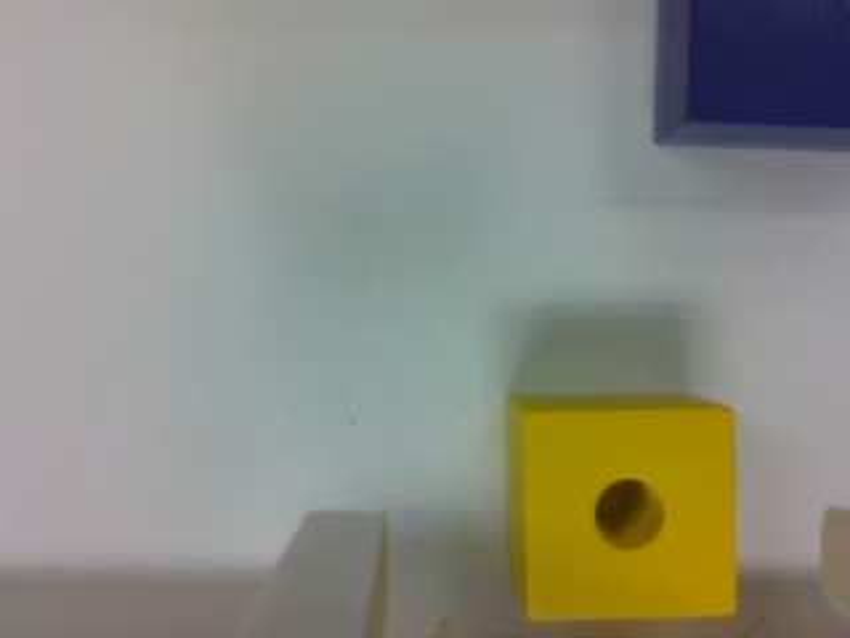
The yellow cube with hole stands 1.2 inches high.
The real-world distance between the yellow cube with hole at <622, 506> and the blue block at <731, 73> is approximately 4.3 inches.
